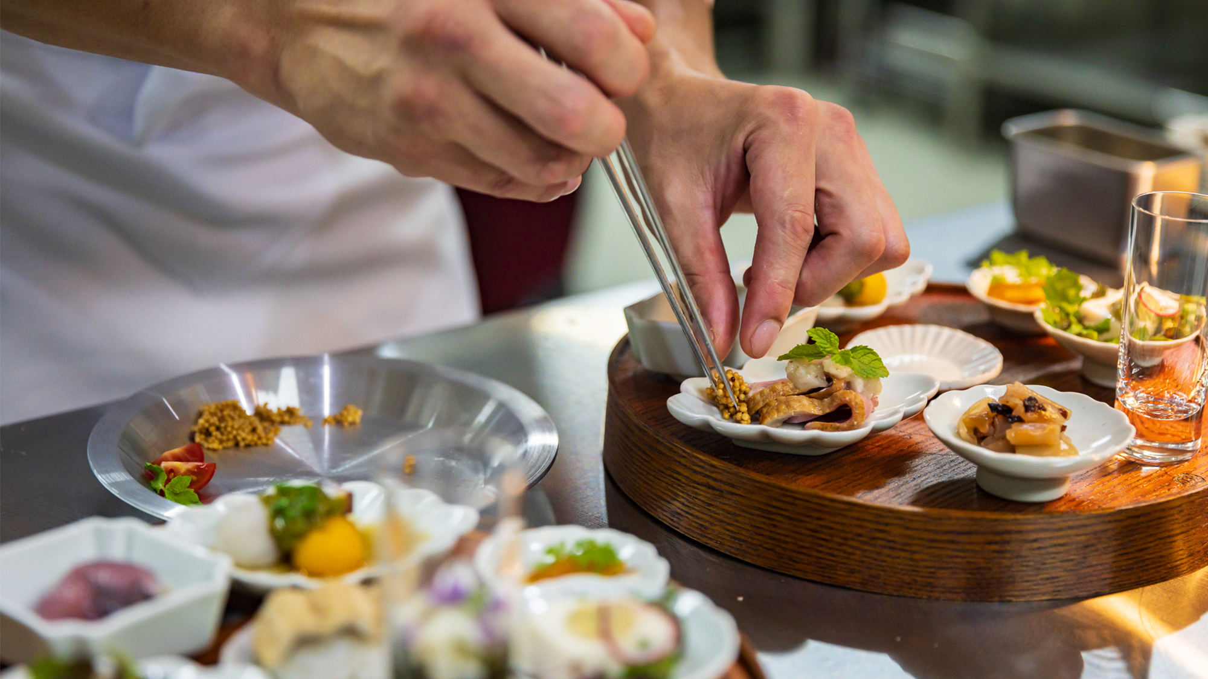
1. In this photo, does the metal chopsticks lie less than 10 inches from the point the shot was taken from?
No.
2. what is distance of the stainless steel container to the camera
It's roughly 41.2 inches from the lens.
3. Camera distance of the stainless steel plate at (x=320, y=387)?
34.0 inches or so.
